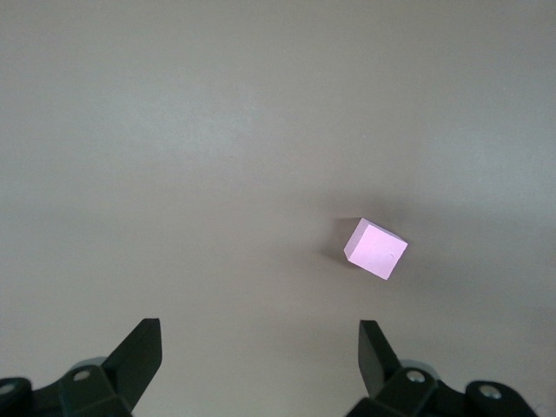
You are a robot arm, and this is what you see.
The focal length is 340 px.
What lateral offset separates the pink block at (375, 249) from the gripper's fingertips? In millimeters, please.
Right by 143 millimeters.
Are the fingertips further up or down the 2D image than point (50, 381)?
Up.
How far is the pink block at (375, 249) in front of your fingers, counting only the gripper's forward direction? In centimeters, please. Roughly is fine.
Approximately 31 centimeters.
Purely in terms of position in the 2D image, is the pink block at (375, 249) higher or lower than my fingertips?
Higher.
